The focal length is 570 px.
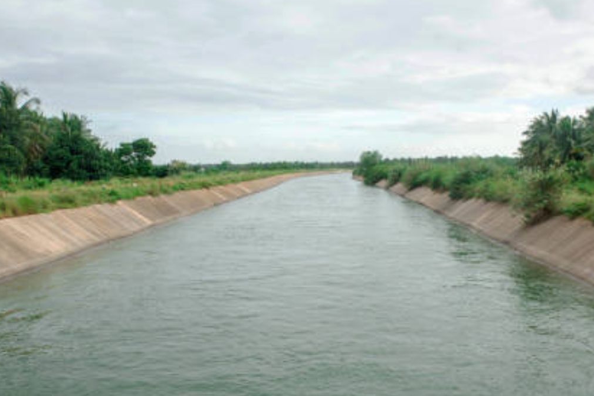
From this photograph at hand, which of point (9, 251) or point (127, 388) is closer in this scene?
point (127, 388)

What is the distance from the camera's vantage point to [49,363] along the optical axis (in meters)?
11.6

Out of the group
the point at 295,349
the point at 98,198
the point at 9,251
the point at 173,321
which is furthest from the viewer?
the point at 98,198

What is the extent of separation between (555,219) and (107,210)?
87.5ft

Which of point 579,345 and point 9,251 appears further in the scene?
point 9,251

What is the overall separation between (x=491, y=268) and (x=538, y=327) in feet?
28.8

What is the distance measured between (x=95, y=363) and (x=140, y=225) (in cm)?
2873

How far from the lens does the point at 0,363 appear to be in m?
11.7

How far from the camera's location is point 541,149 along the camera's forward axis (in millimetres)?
69180

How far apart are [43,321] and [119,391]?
238 inches

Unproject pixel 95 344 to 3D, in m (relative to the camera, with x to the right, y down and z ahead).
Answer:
(-4.60, 3.35, 12.89)

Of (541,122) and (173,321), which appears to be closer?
(173,321)

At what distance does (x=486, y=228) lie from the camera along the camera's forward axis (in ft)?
117

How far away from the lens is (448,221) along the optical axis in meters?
44.2

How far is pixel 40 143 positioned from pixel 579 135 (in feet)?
202

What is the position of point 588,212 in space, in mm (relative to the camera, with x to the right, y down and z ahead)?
(12388, 611, 23763)

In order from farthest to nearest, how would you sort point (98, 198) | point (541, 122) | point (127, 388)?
point (541, 122) → point (98, 198) → point (127, 388)

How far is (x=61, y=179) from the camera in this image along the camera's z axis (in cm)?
5659

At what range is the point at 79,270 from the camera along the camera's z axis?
75.1 ft

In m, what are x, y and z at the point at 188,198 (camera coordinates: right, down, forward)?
(-11.08, 0.04, 58.15)

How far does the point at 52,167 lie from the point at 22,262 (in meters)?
41.3

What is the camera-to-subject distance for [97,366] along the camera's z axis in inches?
449

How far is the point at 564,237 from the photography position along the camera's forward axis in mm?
24264
